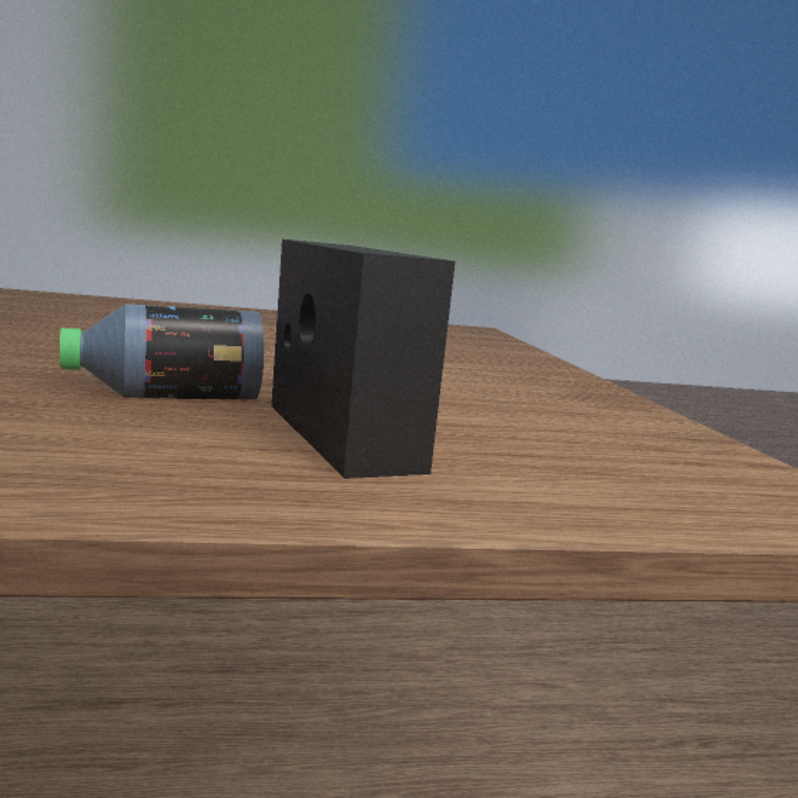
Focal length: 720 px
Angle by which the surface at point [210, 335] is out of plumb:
34°
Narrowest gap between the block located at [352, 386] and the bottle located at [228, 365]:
1.0 cm
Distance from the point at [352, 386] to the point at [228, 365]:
16.5 cm
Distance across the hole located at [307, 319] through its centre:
3.5 cm
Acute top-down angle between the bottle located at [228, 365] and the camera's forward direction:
68°
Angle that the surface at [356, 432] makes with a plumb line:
0°
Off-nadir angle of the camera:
77°
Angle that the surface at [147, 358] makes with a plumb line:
3°
